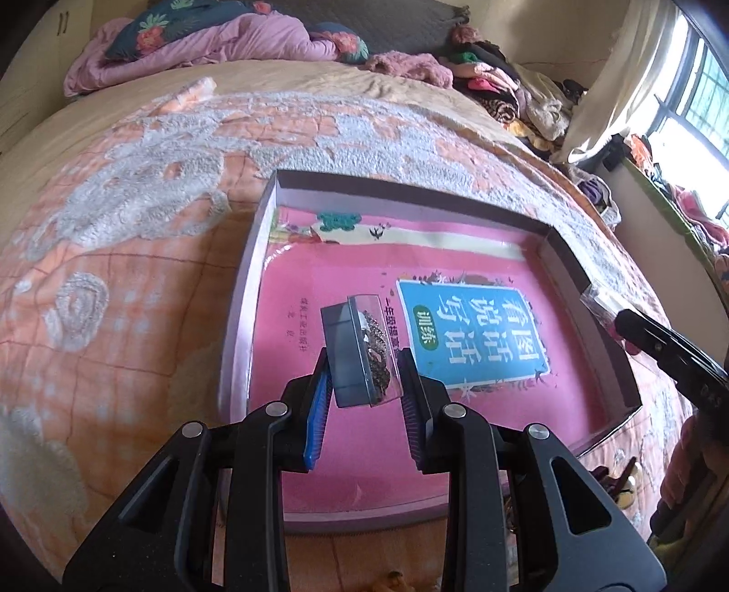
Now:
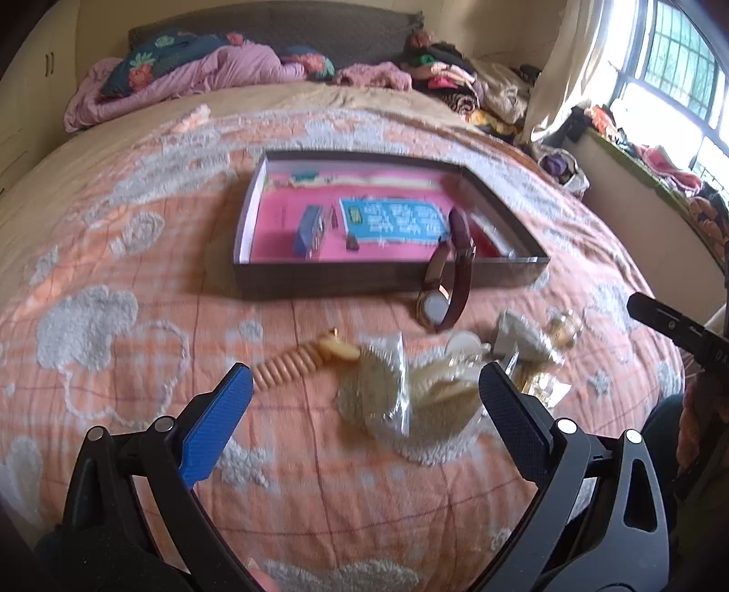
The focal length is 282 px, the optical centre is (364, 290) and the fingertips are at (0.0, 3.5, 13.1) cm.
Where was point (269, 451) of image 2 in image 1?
out of view
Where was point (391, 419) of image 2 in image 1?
out of view
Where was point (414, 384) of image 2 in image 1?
out of view
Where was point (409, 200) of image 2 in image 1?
[492, 286]
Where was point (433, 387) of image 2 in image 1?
out of view
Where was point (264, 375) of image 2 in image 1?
out of view
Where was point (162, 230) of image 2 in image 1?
[104, 314]
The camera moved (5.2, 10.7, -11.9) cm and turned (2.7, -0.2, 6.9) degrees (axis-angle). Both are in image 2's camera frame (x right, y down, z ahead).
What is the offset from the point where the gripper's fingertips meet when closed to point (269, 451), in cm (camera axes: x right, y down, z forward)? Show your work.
Same point in image 1: out of view, so can't triangulate
Depth ≈ 14.0 cm
Right of the camera ≈ -5.6 cm
Down from the camera ≈ 9.5 cm
From the fingertips = (right, down, depth) − fingertips = (-5.6, 9.5, 14.0) − (0.0, 3.5, 13.1) = (-5.6, 6.0, 0.9) cm
Between the fingers? no
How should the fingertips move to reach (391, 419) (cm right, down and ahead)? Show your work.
Same point in image 1: out of view, so can't triangulate
Depth ≈ 15.1 cm
Right of the camera ≈ 1.6 cm
Down from the camera ≈ 7.5 cm
From the fingertips = (right, down, depth) − fingertips = (1.6, 7.5, 15.1) − (0.0, 3.5, 13.1) = (1.6, 4.0, 2.0) cm
Between the fingers? no
